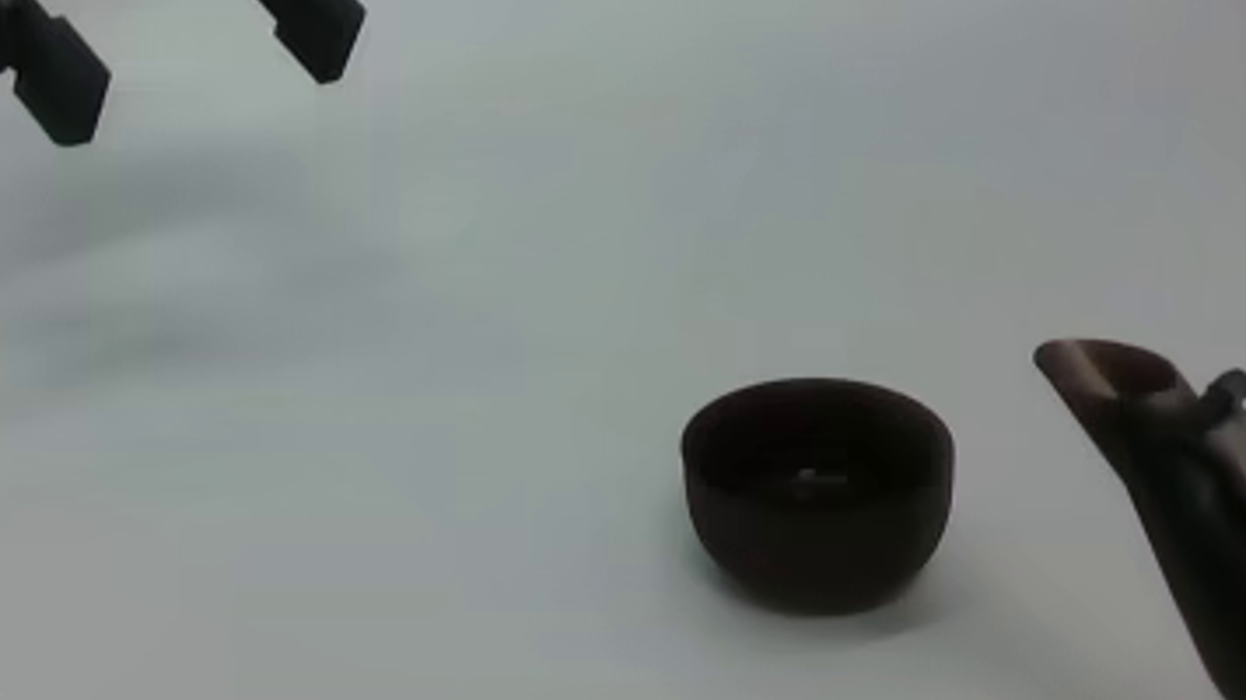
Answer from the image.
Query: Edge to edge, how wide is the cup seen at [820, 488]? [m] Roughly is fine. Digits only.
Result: 0.05
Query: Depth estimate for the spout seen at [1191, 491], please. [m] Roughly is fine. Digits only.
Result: 0.30
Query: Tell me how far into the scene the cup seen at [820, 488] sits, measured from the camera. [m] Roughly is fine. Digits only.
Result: 0.41
